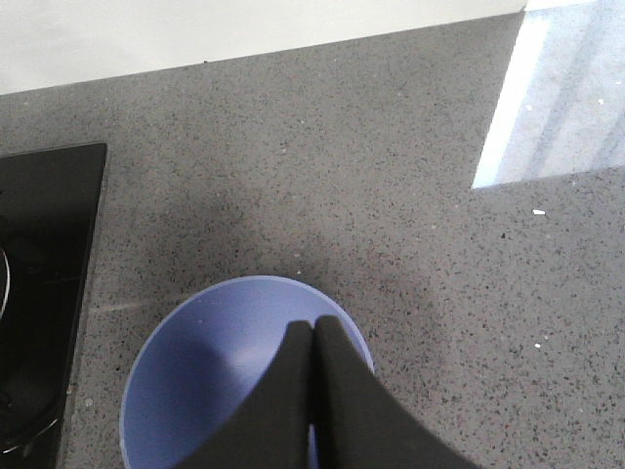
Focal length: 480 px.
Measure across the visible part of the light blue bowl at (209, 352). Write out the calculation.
True size ≈ 13.9 cm
Edges: (121, 410), (337, 305)
Size in the image = √((337 - 121)² + (410 - 305)²) = 240 px
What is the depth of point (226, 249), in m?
0.412
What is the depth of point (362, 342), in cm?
28.4
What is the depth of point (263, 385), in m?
0.084
